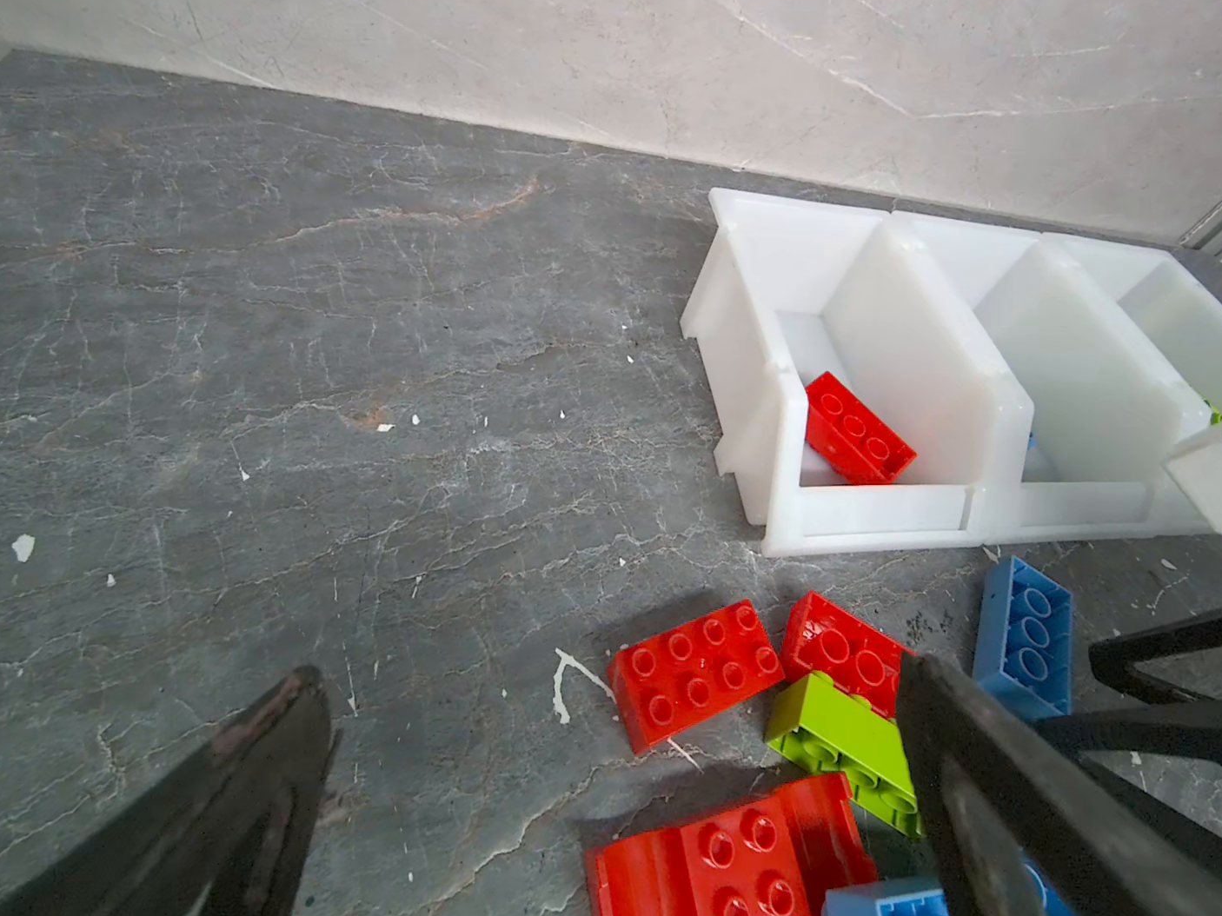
Q1. If this photo were placed immediately to the left of another photo, would the lime green lego at (827, 730) be closer to the join than to this photo's outer edge?
A1. yes

Q2. To swap the blue two-by-four studded plastic brick at (1025, 635) and the lime green lego at (827, 730), which way should someone at the camera slide the lime green lego at (827, 730), right or left?
A2. right

Q3. Were the blue two-by-four studded plastic brick at (1025, 635) exchanged with an item placed at the very middle of the picture, in which direction, right or left, would the blue two-by-four studded plastic brick at (1025, 635) be carried?
A3. left

